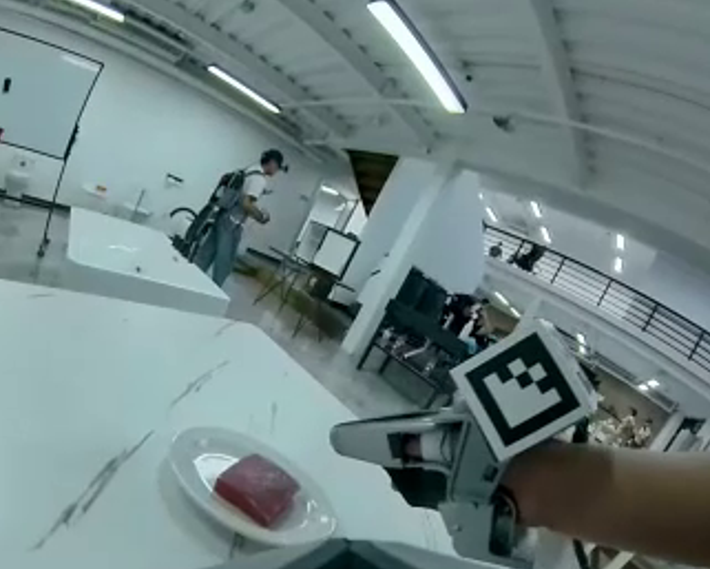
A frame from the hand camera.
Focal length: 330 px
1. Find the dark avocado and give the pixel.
I can't find the dark avocado in this picture.
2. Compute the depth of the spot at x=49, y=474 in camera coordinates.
Looks like 7 inches.
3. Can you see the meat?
Yes
